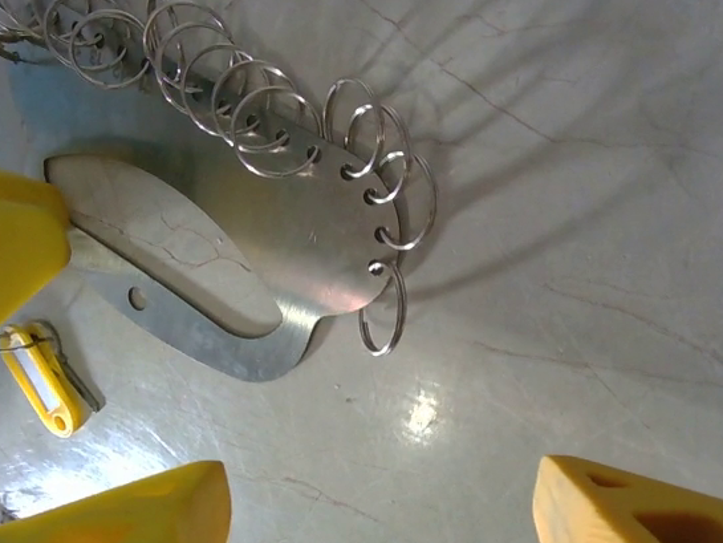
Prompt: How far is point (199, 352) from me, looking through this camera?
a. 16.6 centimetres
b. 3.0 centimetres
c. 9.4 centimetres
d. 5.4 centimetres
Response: a

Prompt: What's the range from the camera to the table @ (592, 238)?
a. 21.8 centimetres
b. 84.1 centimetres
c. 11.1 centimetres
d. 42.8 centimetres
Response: c

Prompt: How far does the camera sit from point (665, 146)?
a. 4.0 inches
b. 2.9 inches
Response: a

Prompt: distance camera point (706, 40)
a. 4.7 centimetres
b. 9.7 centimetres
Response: b

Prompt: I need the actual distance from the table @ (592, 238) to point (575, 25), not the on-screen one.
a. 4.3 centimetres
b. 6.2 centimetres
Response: a

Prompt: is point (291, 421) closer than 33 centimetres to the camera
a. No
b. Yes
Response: b

